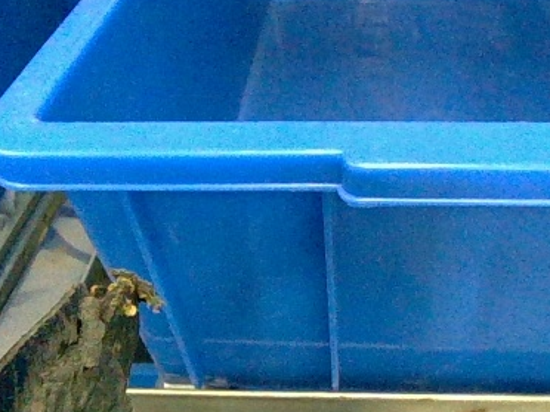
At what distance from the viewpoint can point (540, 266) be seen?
199mm

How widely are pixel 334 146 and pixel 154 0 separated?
168mm

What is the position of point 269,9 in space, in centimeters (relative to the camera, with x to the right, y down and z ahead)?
(-0.5, -21.1, 62.7)

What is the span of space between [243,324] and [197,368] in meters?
0.040

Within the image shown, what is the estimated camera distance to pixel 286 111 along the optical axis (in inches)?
19.09

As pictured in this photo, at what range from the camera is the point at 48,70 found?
214 millimetres

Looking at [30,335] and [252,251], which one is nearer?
[30,335]

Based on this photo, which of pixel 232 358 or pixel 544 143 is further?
pixel 232 358

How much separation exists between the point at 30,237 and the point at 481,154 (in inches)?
12.03

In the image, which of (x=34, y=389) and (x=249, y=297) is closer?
(x=34, y=389)

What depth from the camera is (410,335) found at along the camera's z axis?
243 millimetres

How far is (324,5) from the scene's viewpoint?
2.055 ft

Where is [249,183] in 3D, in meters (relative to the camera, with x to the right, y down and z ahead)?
(-0.007, -0.007, 0.174)

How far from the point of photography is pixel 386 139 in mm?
163

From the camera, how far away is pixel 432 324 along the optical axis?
23.4 centimetres

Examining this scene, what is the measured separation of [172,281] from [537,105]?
0.359 metres

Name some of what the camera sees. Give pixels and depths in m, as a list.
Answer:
- empty blue box (388, 172): 0.159 m

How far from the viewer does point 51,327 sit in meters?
0.089
